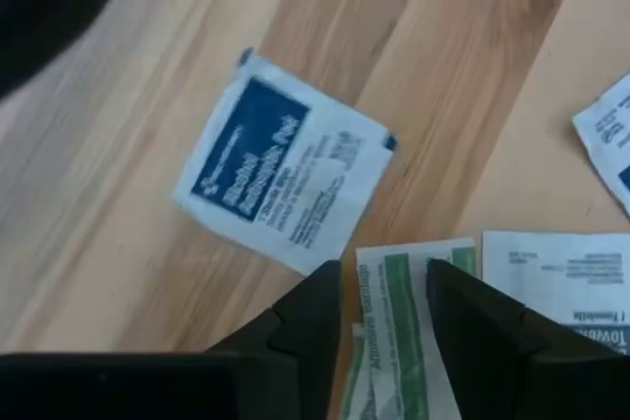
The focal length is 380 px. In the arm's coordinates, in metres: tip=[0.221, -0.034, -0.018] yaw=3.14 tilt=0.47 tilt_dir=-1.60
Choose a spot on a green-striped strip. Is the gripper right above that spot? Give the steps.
Green-striped strip: pixel (403, 306)
Going straight down, the gripper lands at: (387, 279)
Error right in the image ≈ 0.004 m
Error up in the image ≈ -0.007 m
Image right, in the arm's axes = (cos(yaw), sin(yaw)) = (cos(3.14), sin(3.14)) = (-1.000, 0.002)
Image up, in the arm's axes = (-sin(yaw), cos(yaw)) = (-0.002, -1.000)
Move = error right × image right + error up × image up = 0.004 × (-1.000, 0.002) + (-0.007) × (-0.002, -1.000) = (-0.004, 0.007) m
New position = tip + move = (0.221, -0.034) + (-0.004, 0.007) = (0.217, -0.027) m
Length of the move = √((-0.004)² + 0.007²) = 0.008 m
Lined up (within 0.02 m)? 0.008 < 0.02, so yes
